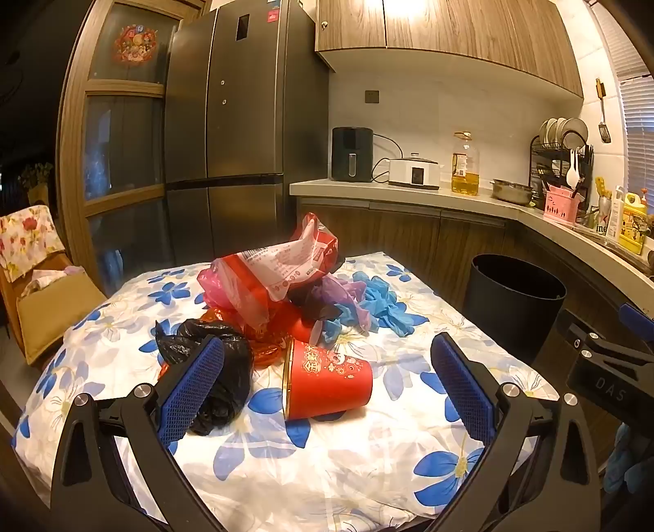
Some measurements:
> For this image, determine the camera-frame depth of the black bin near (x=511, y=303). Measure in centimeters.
about 33.1cm
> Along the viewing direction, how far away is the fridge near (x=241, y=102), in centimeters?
about 83.8cm
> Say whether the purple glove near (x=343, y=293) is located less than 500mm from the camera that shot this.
yes
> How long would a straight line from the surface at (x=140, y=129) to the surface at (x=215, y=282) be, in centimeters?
about 130.0cm
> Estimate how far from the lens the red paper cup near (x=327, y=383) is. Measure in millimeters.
about 219mm
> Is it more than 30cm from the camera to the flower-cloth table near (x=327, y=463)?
no
